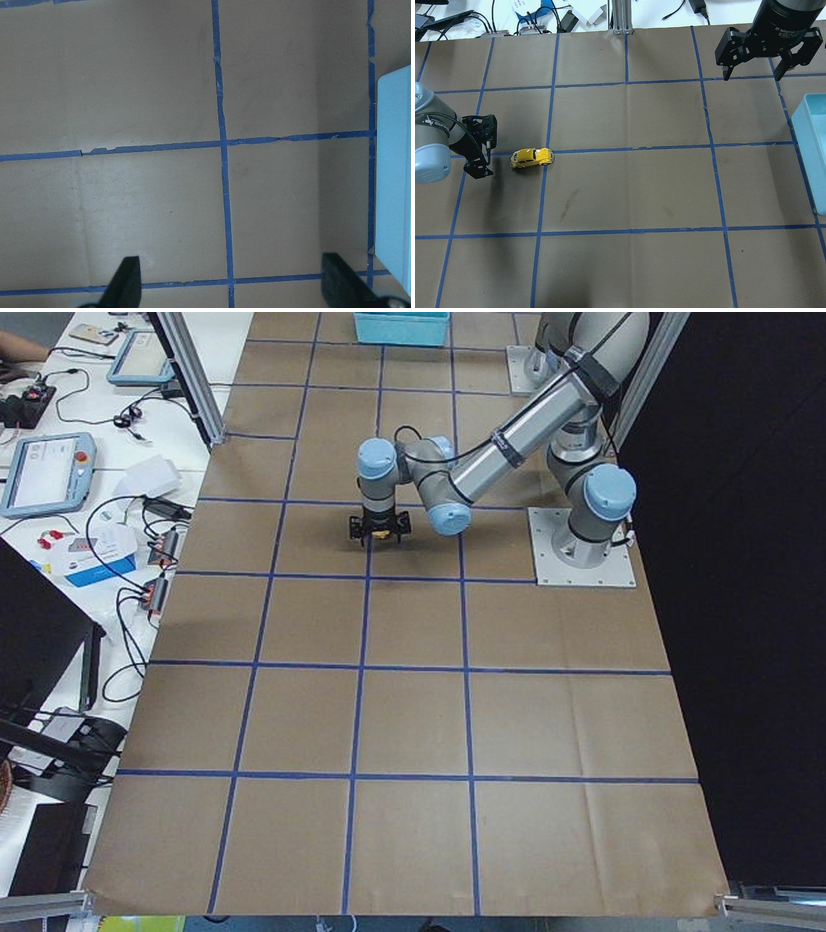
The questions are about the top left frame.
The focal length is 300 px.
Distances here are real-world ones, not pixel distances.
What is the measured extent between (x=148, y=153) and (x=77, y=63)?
179 millimetres

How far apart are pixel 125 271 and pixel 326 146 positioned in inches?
16.70

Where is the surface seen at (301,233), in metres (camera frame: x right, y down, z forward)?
(0.159, 0.134, 0.503)

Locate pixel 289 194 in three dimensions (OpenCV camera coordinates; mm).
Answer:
(136, 67, 493)

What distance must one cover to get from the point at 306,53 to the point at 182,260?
1.295 feet

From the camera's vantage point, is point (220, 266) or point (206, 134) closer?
point (206, 134)

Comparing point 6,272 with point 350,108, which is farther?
point 6,272

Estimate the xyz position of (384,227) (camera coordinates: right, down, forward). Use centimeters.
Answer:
(27.8, 11.6, 46.4)

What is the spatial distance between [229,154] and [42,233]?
0.35 meters

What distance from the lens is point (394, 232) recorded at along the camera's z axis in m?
0.44

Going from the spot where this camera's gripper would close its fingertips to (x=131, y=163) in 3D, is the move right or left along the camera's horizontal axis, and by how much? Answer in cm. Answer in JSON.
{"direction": "left", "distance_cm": 13.4}

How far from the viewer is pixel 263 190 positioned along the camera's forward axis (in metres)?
0.49

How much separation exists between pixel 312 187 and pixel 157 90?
11.64 inches

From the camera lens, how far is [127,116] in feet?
1.57

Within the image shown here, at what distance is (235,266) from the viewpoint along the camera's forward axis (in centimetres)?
51.3

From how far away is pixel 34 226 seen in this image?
0.51 m

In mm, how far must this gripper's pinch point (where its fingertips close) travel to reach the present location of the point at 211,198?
337

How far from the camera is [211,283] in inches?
20.36

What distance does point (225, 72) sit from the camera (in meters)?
0.47

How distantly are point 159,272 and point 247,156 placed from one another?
9.87 inches

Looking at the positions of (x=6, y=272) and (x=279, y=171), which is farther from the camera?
(x=6, y=272)

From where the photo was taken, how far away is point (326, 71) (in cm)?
46.5

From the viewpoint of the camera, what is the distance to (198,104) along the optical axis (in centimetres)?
47.5

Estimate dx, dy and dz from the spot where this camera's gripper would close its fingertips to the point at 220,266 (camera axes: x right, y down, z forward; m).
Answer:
(0.012, 0.136, 0.353)

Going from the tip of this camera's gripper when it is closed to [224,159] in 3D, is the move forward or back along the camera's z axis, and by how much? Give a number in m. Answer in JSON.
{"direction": "forward", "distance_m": 0.327}
